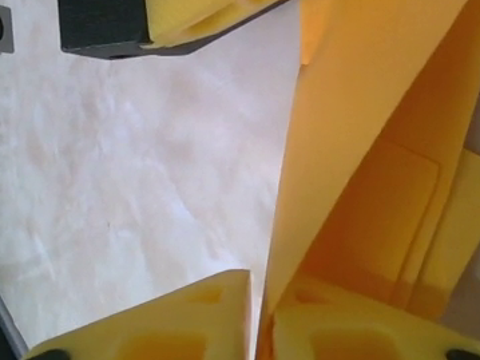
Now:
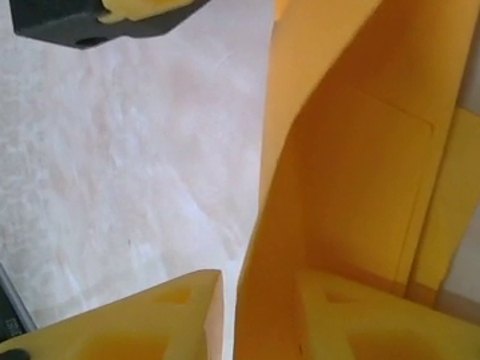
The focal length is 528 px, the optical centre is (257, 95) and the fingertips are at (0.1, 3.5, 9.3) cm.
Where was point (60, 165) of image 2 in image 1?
[40, 138]
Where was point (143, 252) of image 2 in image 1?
[122, 237]
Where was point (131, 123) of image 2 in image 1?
[123, 116]
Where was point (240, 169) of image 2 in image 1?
[231, 181]
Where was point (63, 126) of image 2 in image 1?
[47, 102]
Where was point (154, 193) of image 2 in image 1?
[140, 184]
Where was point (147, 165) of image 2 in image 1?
[136, 157]
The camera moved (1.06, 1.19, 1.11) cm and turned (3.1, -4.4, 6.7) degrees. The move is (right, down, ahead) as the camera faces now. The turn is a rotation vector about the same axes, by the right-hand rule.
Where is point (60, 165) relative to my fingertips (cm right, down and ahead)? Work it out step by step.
Match in image 1: (40, 138)
Lens distortion: small
With the camera's turn undone = (40, 138) rotated by (-3.1, 4.4, -6.7) degrees = (93, 188)
Disparity in x = 93 - 60 = 33 px
Pixels from centre = 93 - 257 = -164 px
Depth = (focal length · move right - pixels from centre · move ahead) / disparity = (528 · 1.06 - (-164) · 1.11) / 33 = (559.68 - (-182.04)) / 33 = 741.72 / 33 = 22.5 cm
Right of the camera = (x - centre x) · depth / focal length = (60 - 257) · 22.5 / 528 = -8.4 cm
Down from the camera = (y - centre y) · depth / focal length = (165 - 95) · 22.5 / 528 = 3.0 cm
From the fingertips = (right, down, depth) - fingertips = (-8.4, 3.0, 22.5) - (0.1, 3.5, 9.3) = (-8.5, -0.5, 13.2) cm
Is that point where the fingertips would close? no
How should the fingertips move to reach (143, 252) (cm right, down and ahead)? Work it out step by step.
Match in image 1: (122, 237)
Lens distortion: small
With the camera's turn undone = (122, 237) rotated by (-3.1, 4.4, -6.7) degrees = (182, 278)
Disparity in x = 182 - 143 = 39 px
Pixels from centre = 182 - 257 = -75 px
Depth = (focal length · move right - pixels from centre · move ahead) / disparity = (528 · 1.06 - (-75) · 1.11) / 39 = (559.68 - (-83.25)) / 39 = 642.93 / 39 = 16.5 cm
Right of the camera = (x - centre x) · depth / focal length = (143 - 257) · 16.5 / 528 = -3.6 cm
Down from the camera = (y - centre y) · depth / focal length = (252 - 95) · 16.5 / 528 = 4.9 cm
From the fingertips = (right, down, depth) - fingertips = (-3.6, 4.9, 16.5) - (0.1, 3.5, 9.3) = (-3.7, 1.4, 7.2) cm
Is that point where the fingertips would close? no
